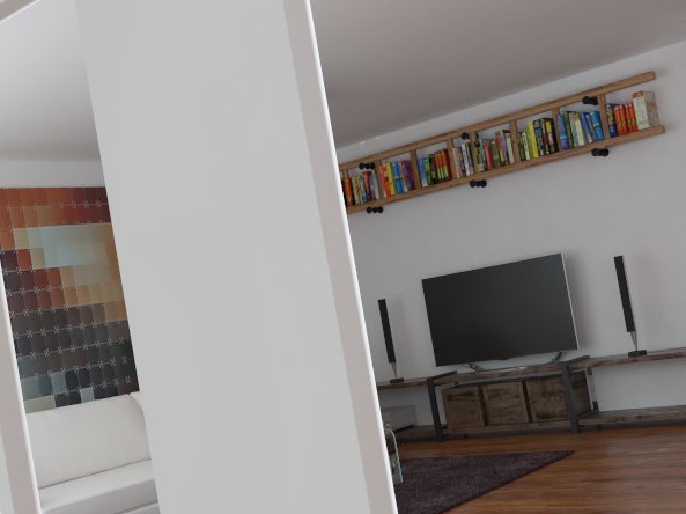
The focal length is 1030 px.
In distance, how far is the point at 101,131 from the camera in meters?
3.03

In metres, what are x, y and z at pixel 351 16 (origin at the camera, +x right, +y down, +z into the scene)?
(0.04, -1.16, 5.04)

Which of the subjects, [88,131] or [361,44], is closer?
[361,44]

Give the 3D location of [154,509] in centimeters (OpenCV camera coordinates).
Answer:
(-104, 139, 558)

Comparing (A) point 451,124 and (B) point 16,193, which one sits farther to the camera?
(A) point 451,124

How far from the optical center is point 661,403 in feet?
23.6

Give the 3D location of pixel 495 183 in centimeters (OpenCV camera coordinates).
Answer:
(116, -56, 790)

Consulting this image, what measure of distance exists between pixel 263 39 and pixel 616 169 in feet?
16.9

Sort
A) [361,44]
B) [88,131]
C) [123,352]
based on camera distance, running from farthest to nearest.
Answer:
[123,352], [88,131], [361,44]

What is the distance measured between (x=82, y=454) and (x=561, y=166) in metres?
3.96

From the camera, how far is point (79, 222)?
728 cm

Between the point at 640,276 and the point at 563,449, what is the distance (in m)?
1.43

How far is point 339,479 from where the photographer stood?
2542 mm

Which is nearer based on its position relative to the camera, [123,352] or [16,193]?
[16,193]

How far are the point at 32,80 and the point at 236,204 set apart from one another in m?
2.84

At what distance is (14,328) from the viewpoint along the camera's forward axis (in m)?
6.73

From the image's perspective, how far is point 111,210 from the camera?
303cm

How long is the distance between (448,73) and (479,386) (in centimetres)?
243

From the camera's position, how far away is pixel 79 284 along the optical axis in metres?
7.19

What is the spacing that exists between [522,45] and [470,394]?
2742 millimetres

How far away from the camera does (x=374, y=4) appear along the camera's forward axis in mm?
4903

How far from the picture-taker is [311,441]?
102 inches

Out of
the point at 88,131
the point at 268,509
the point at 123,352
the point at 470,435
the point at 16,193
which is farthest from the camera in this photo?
the point at 470,435
